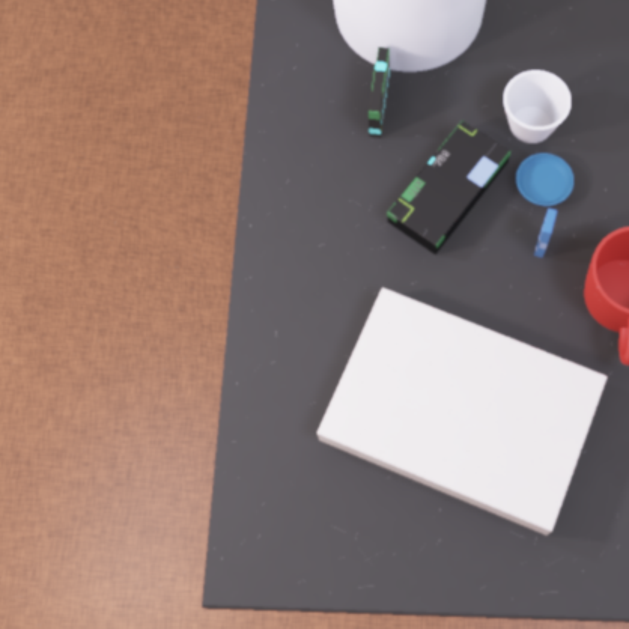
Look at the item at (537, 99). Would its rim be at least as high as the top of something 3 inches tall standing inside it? No.
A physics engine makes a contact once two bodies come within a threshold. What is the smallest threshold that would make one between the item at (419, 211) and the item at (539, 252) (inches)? 3
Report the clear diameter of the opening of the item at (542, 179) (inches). 2
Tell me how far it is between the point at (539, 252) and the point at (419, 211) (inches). 5
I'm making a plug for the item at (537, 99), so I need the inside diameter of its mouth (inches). 2
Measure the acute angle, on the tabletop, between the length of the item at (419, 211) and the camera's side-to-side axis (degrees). 52
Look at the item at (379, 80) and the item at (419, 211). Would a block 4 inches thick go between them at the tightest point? No.
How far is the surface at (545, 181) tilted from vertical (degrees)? 90
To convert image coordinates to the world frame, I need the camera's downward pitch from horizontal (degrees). 71
